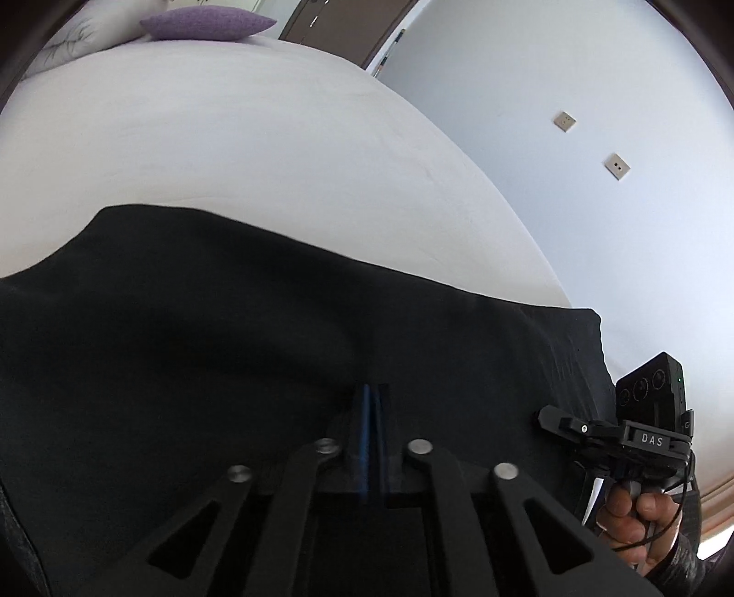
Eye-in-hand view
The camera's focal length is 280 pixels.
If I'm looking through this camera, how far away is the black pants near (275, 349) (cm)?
Approx. 11.9 cm
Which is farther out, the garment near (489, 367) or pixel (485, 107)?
Pixel (485, 107)
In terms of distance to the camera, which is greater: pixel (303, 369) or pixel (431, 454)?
Pixel (303, 369)
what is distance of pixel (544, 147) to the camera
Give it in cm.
Approx. 107.0 cm
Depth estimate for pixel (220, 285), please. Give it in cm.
Approx. 12.3 cm
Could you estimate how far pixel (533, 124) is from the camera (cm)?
Approx. 108.8 cm
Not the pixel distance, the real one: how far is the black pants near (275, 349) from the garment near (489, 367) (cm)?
Approx. 12.7 cm
